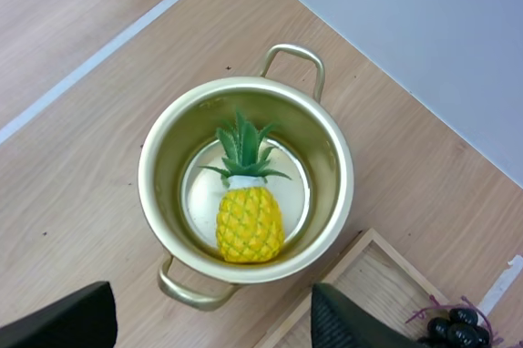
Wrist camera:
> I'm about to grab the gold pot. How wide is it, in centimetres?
Best guess: 16.3 cm.
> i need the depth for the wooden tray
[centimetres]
About 31.9 cm.
